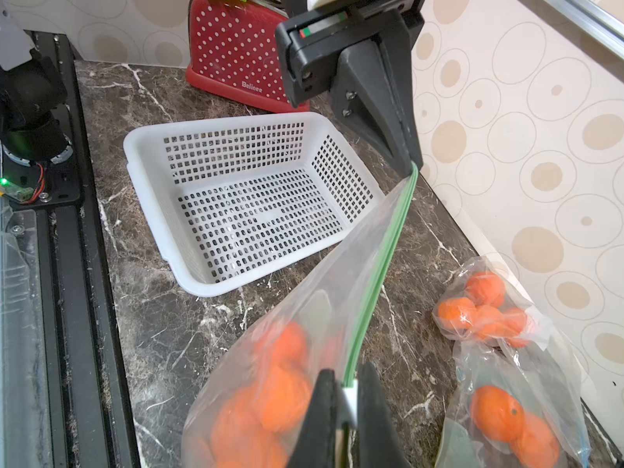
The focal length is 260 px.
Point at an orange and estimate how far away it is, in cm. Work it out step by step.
Position in the image: (497, 412)
Edges: (480, 430), (513, 397)
Size in the image = sqrt((513 - 480)^2 + (430 - 397)^2) = 47 px
Real size ≈ 7.0 cm
Depth = focal length * real size / size in the image = 260 * 7.0 / 47 = 38.7 cm
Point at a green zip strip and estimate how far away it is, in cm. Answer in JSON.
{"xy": [353, 350], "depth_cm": 9.3}
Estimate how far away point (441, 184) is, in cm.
76.7
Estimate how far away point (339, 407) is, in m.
0.077
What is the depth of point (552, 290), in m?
0.603
